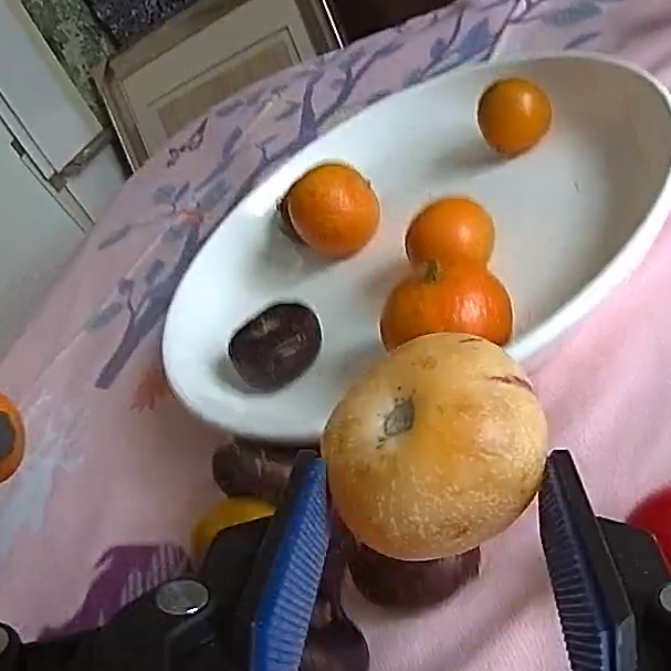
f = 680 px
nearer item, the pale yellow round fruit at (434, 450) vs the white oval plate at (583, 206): the pale yellow round fruit
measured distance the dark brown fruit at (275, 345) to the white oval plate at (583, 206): 5.6 in
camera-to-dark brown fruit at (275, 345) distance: 10.8 in
